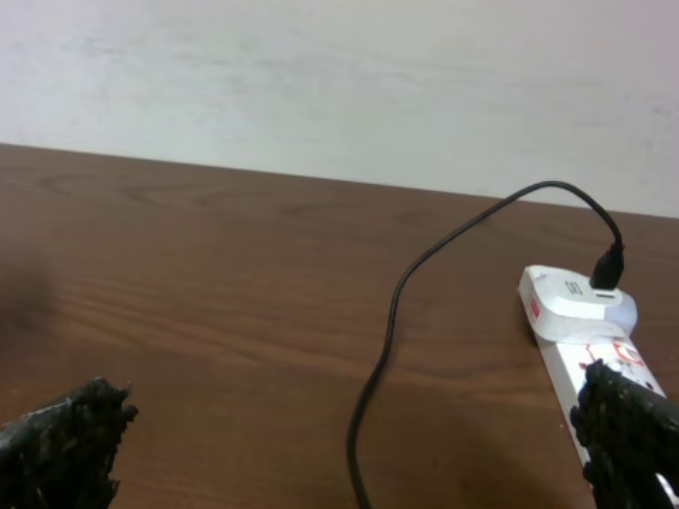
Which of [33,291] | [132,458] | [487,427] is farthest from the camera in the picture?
[33,291]

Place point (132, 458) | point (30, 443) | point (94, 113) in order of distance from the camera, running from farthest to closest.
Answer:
point (94, 113) → point (132, 458) → point (30, 443)

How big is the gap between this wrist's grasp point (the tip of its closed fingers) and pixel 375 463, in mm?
194

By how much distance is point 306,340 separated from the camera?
0.351 meters

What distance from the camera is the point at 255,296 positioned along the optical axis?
395mm

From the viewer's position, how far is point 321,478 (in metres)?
0.257

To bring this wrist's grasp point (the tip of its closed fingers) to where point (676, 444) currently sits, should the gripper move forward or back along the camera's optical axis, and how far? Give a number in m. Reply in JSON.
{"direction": "back", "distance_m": 0.027}

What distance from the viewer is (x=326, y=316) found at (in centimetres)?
37.7

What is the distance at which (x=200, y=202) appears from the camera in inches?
21.31

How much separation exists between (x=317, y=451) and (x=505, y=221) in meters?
0.375

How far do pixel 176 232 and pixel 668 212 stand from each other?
1.980ft

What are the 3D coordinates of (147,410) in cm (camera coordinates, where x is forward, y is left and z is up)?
(29.1, 12.2, -9.9)

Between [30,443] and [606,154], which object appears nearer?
[30,443]

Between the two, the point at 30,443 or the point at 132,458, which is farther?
the point at 132,458

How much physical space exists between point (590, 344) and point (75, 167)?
63.3 centimetres

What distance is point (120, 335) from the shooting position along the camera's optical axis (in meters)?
0.347

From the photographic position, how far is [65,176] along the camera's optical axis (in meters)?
0.586

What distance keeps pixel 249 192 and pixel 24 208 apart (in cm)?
25.1

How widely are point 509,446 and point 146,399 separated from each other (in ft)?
0.762

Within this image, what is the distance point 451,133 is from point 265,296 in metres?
0.325

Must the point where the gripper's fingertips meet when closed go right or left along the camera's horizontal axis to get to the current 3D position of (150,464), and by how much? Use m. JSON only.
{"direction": "left", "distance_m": 0.107}

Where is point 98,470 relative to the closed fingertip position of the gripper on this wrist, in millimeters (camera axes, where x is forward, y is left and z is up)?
(-10, 45, -6)

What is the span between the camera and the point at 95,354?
1.080ft

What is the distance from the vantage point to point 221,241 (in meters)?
0.471

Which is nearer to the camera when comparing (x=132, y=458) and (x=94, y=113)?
(x=132, y=458)

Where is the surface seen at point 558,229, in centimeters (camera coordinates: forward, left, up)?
(52.6, -25.1, 2.8)

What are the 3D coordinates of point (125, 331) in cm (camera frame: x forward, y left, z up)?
(35.0, 16.4, -5.9)
